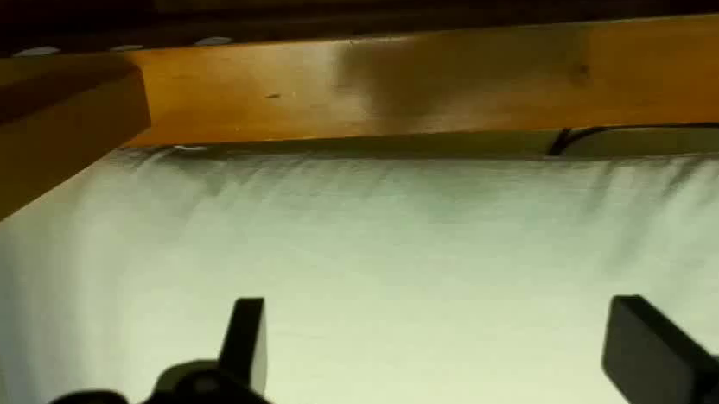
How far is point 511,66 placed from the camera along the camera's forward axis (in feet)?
1.513

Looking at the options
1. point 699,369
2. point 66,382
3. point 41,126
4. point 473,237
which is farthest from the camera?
point 66,382

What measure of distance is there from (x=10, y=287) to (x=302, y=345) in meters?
0.281

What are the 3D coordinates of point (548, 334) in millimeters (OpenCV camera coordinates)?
(122, 87, 415)

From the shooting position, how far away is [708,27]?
448 millimetres

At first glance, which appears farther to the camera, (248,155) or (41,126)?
(248,155)

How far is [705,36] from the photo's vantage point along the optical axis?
1.477 ft

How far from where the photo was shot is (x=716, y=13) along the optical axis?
0.450 meters

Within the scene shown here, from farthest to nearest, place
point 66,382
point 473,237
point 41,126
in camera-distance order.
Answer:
point 66,382, point 473,237, point 41,126

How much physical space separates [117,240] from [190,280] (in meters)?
0.065

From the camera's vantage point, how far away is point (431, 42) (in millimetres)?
454

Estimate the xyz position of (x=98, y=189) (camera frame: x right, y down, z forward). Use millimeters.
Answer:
(-193, -9, 460)

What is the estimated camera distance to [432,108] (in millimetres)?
473

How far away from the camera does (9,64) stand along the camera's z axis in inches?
17.44

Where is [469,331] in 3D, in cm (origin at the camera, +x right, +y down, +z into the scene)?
(7.2, 8.6, 41.9)

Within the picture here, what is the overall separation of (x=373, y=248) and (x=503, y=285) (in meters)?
0.087

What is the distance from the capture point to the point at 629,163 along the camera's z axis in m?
0.454

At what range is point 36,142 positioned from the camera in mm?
308

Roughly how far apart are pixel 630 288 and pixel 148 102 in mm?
356

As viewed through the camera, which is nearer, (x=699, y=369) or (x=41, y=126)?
(x=699, y=369)

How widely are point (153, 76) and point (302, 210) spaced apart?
0.151 meters

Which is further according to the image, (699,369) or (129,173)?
(129,173)

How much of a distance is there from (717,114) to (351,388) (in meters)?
0.325
